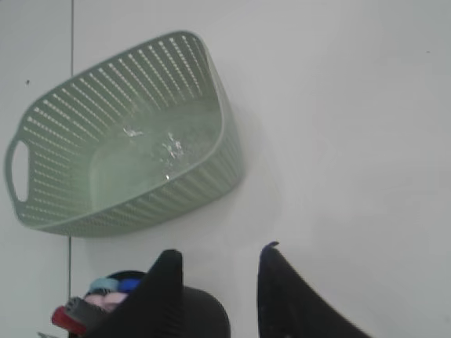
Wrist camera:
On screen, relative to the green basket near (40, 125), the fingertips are lower.
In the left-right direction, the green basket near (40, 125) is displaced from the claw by 18.5 centimetres left.
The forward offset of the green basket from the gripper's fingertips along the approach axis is 29.9 centimetres.
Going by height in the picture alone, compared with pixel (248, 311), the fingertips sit higher.
